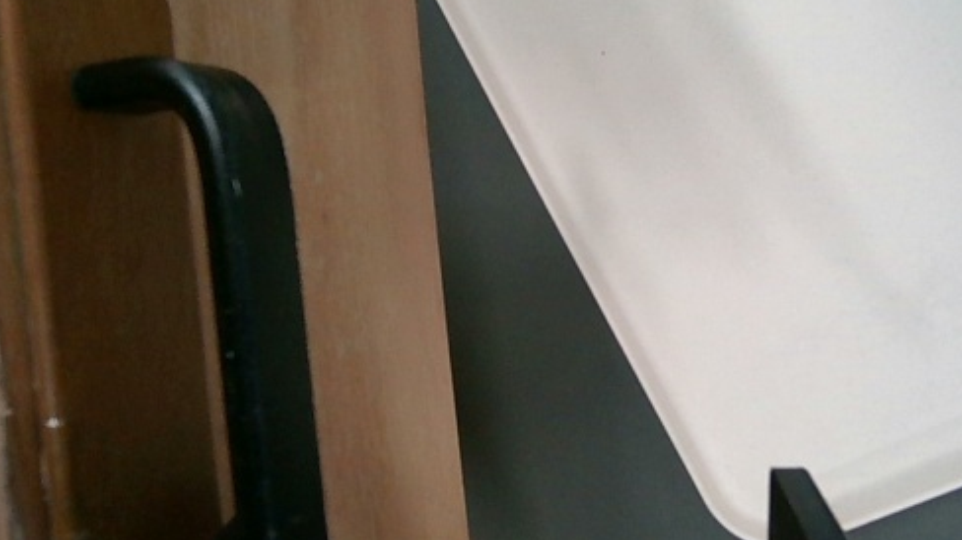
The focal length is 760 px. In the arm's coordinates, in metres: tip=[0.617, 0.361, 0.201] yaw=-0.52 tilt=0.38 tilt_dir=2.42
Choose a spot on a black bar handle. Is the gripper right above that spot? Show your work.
Black bar handle: at (259, 341)
Where the gripper would land: (736, 308)
Gap right in the picture ≈ -0.024 m
Gap up in the picture ≈ 0.037 m, after correcting for the viewing angle (in raw pixels, the point is below the landing spot)
Picture right, in the arm's axes = (cos(yaw), sin(yaw)) = (cos(-0.52), sin(-0.52)) = (0.868, -0.497)
Picture up, in the arm's axes = (-sin(yaw), cos(yaw)) = (0.497, 0.868)
Move = gap right * picture right + gap up * picture up = -0.024 * (0.868, -0.497) + 0.037 * (0.497, 0.868) = (-0.002, 0.044) m
Target = tip + move = (0.617, 0.361) + (-0.002, 0.044) = (0.615, 0.405) m
Distance to move = sqrt((-0.002)^2 + 0.044^2) = 0.044 m
Lined up (within 0.02 m)? 0.044 >= 0.02, so no
